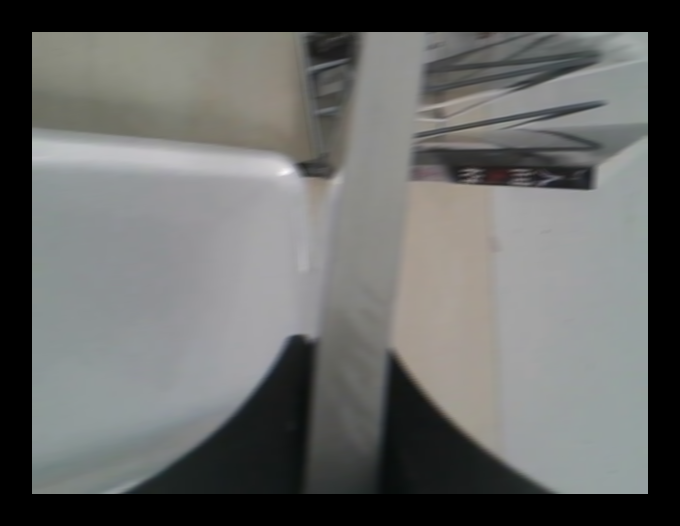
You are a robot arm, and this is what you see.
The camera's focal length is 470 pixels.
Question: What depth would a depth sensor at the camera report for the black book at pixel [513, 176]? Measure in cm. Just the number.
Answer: 25

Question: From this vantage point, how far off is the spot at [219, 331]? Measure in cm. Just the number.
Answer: 32

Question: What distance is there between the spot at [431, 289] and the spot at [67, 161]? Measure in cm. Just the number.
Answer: 35

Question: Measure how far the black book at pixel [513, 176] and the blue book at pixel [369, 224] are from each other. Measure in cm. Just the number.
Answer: 20

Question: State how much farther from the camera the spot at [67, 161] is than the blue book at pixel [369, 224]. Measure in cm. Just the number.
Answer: 17

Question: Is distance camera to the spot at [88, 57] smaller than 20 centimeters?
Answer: No

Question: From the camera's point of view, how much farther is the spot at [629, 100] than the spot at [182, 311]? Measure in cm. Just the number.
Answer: 18

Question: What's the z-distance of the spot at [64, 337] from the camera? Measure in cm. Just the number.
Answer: 25

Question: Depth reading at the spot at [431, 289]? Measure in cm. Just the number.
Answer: 49

